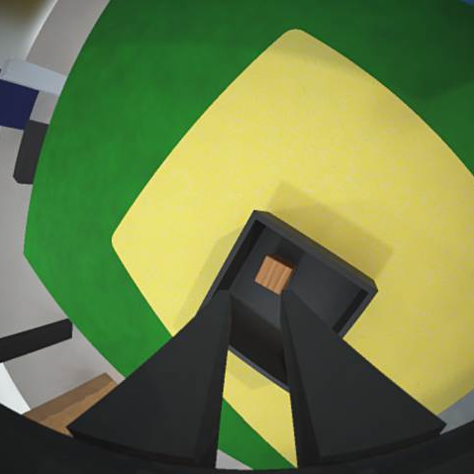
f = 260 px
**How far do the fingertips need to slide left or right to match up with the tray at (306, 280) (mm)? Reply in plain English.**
Roughly 56mm to the right for the tray.

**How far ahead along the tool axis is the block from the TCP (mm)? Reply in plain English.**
143mm ahead.

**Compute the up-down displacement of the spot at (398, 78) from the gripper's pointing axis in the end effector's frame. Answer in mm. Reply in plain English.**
Nudge it 167mm up.

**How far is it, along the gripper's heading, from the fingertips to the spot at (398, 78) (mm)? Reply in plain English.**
176mm ahead.

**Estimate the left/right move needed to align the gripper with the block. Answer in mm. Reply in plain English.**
Roughly 21mm to the right for the block.

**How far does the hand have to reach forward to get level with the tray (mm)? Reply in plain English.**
Roughly 157mm ahead of the tips.

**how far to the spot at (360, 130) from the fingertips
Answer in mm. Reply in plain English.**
232mm from the fingertips.

